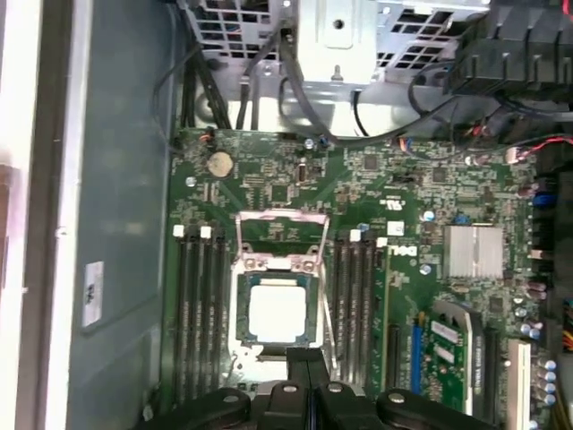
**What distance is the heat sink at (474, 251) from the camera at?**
28.4 cm

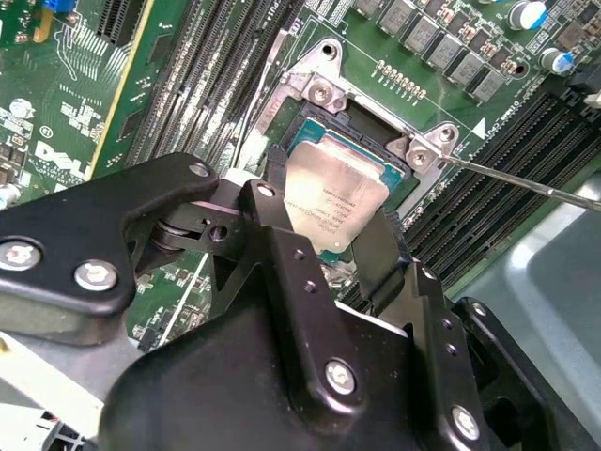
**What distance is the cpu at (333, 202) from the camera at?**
14.9 cm

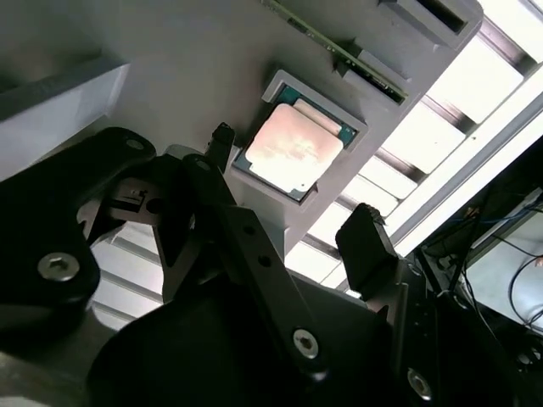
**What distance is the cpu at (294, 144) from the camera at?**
18.1 cm

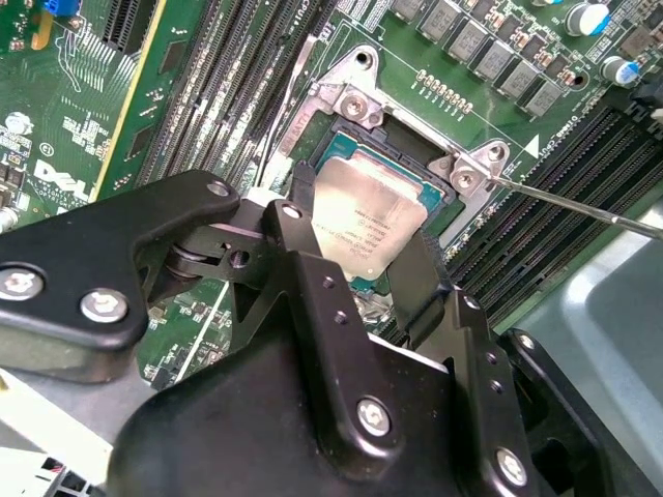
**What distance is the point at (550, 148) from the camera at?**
14.2 cm

